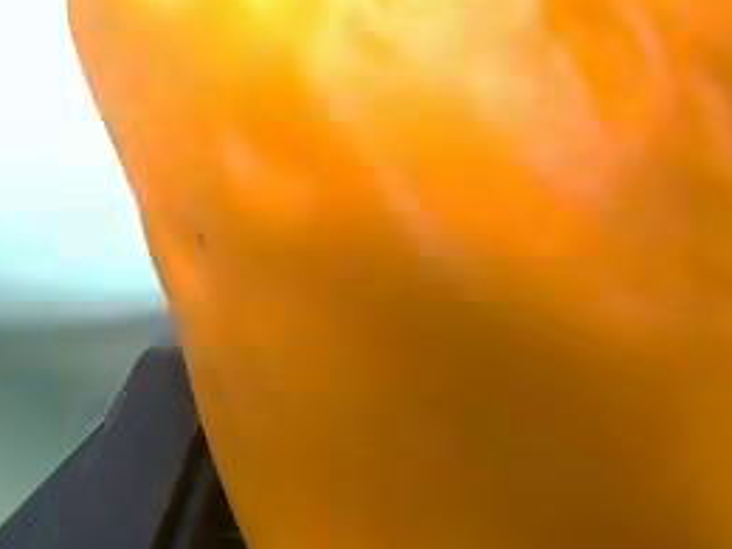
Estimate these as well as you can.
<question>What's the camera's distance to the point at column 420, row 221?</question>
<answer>around 53 mm</answer>
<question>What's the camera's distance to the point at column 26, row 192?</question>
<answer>around 202 mm</answer>
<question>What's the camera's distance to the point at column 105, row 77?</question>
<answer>around 63 mm</answer>
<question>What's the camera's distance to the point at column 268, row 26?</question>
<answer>around 55 mm</answer>
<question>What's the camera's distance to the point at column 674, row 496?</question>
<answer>around 53 mm</answer>
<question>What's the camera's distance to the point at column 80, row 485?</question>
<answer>around 72 mm</answer>
